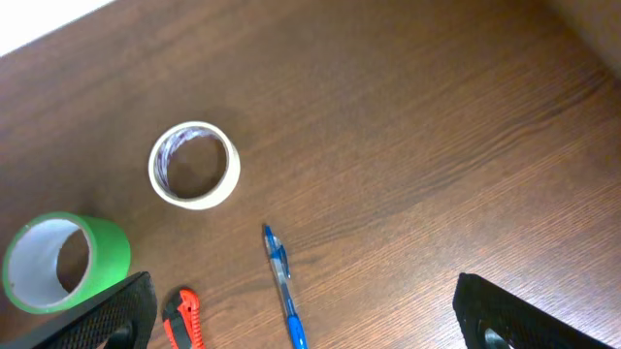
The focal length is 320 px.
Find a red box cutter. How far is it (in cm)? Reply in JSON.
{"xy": [179, 315], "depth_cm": 30.0}
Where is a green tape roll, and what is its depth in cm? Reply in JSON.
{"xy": [35, 291], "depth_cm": 29.3}
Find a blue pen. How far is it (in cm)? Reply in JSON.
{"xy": [277, 252], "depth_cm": 31.3}
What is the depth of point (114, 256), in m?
0.302
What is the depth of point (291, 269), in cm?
31.3
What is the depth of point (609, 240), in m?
0.298
